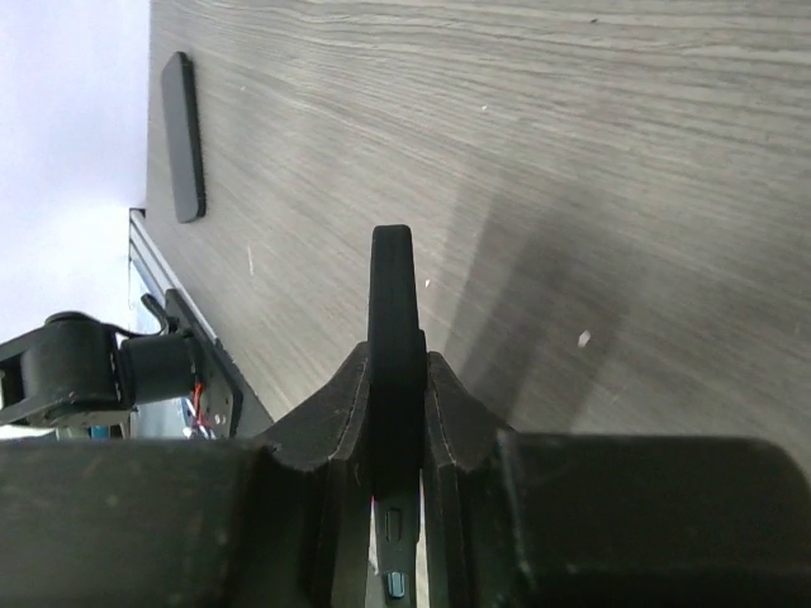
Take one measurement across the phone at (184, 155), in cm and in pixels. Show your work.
Actual size ≈ 14.9 cm
Edges: (174, 54), (192, 221)
Size in the image = √((192 - 174)² + (221 - 54)²) = 168 px
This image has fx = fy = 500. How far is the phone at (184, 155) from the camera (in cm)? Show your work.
Distance = focal length · actual size / size in the image = 500 · 14.9 / 168 = 44.3 cm
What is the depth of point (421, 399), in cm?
10.8
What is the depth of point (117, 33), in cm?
57.0
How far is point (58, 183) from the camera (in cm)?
61.3
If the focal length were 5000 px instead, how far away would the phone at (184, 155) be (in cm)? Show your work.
Distance = focal length · actual size / size in the image = 5000 · 14.9 / 168 = 443.5 cm
